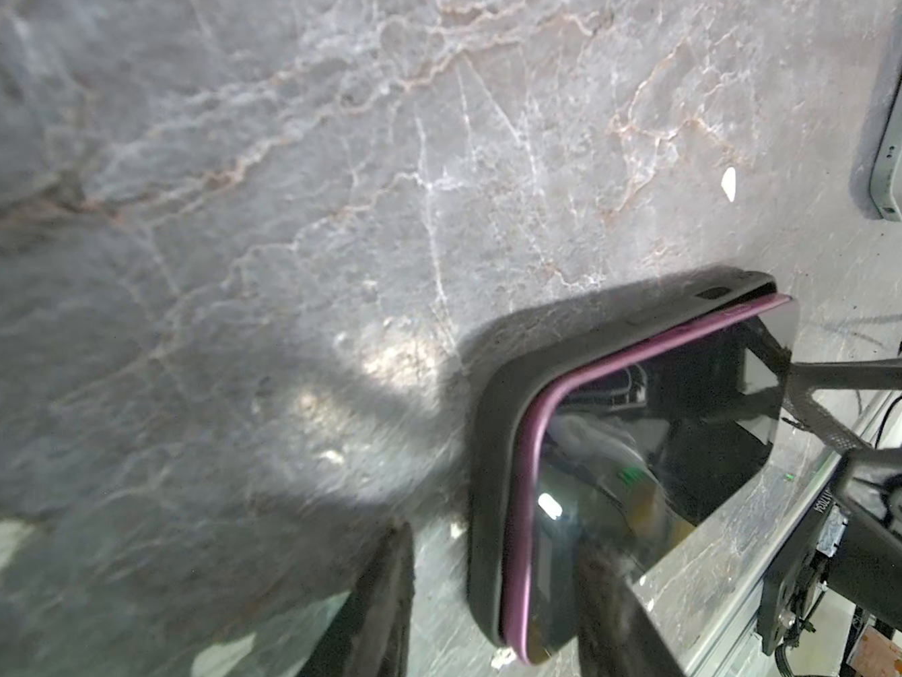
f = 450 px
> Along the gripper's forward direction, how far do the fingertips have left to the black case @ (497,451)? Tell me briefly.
0.010 meters in the pointing direction.
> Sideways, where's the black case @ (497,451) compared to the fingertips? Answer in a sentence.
It's 0.003 meters right.
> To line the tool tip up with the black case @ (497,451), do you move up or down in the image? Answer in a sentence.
That's a move up.
